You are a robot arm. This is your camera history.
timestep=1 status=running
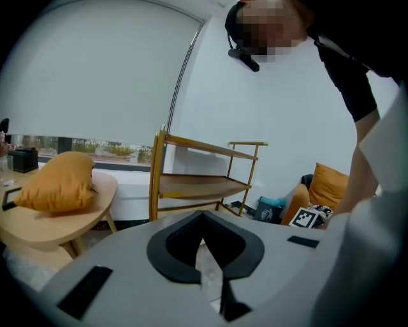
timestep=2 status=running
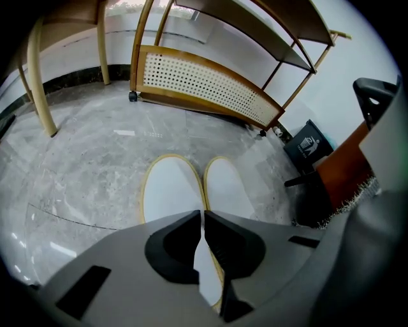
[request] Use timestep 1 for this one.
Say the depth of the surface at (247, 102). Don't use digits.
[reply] ninety-nine centimetres
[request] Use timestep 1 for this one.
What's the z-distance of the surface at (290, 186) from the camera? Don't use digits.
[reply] eighty centimetres
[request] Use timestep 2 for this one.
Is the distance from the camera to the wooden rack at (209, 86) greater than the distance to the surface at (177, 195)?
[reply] yes
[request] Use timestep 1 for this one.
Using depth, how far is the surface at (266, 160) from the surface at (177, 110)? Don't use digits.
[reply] one hundred nine centimetres
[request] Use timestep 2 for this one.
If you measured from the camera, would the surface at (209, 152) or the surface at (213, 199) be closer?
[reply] the surface at (213, 199)
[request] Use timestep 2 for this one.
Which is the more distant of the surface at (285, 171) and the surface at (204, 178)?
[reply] the surface at (285, 171)
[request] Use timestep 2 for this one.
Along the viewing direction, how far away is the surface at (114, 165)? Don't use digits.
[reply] fifteen centimetres
